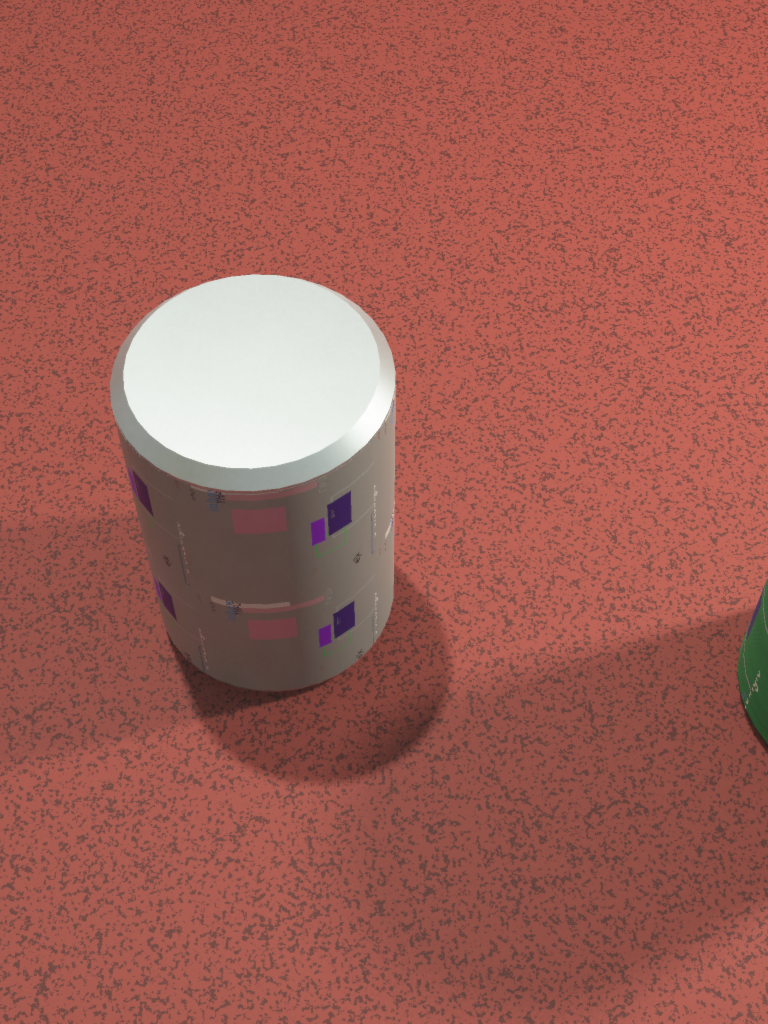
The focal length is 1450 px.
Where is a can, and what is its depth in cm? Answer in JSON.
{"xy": [263, 475], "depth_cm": 35.5}
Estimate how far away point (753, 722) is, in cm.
43.1
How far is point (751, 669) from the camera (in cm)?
42.4
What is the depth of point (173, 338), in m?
0.379
